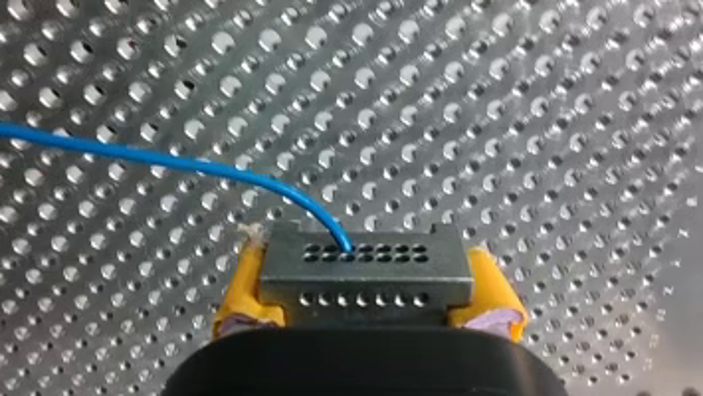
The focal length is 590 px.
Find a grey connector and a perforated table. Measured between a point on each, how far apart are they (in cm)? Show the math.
Grey connector: pixel (363, 266), depth: about 13.0 cm
Perforated table: pixel (529, 70), depth: about 26.7 cm
Difference across the image: about 10.1 cm
Depth difference = 26.7 - 13.0 = 13.7 cm
Straight-line distance = sqrt(difference across the image^2 + depth difference^2) = sqrt(10.1^2 + 13.7^2) = 17.0 cm
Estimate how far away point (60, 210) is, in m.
0.296
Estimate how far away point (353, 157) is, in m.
0.286
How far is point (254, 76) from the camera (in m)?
0.264
